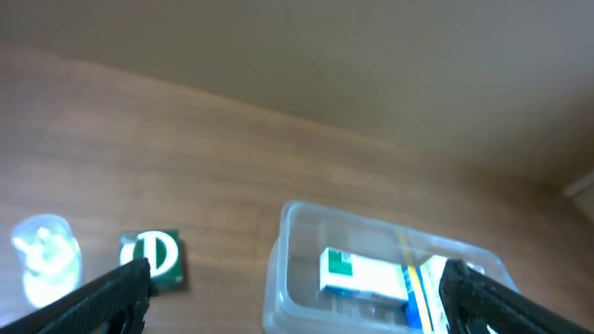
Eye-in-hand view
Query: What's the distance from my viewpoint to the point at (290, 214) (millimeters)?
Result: Its depth is about 337 millimeters.
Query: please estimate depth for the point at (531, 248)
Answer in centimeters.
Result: Close to 61.7 centimeters.
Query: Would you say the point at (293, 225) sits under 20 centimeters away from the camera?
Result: No
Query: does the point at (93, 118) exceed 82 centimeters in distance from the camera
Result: No
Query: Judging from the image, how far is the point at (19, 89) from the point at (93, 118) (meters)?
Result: The distance is about 0.117 meters.
